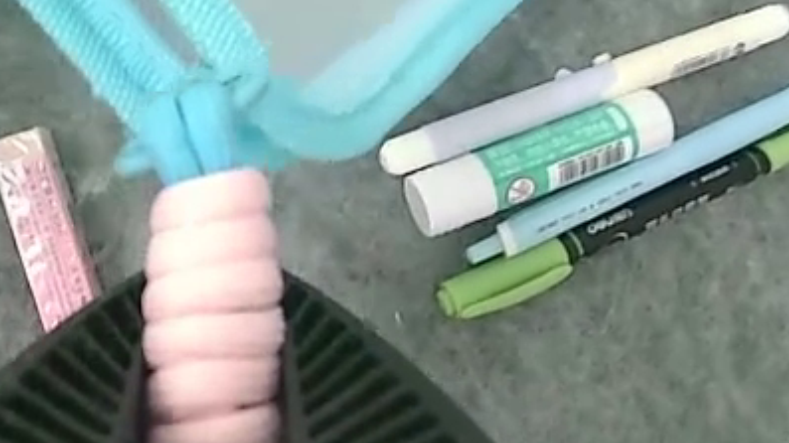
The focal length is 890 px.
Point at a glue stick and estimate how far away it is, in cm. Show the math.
Location: (517, 169)
Edges: (409, 210), (668, 112)
Span in pixels = sqrt((668 - 409)^2 + (210 - 112)^2) = 277 px
Physical span: about 8.5 cm
Distance from the camera = focal length * physical span / span in pixels = 890 * 8.5 / 277 = 27.3 cm
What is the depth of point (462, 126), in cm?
27.0
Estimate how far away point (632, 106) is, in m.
0.28
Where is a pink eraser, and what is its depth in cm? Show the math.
Location: (32, 183)
Edges: (15, 237), (74, 218)
Span in pixels = sqrt((74 - 15)^2 + (237 - 218)^2) = 62 px
Physical span: about 1.7 cm
Distance from the camera = focal length * physical span / span in pixels = 890 * 1.7 / 62 = 24.4 cm
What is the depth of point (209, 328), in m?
0.11
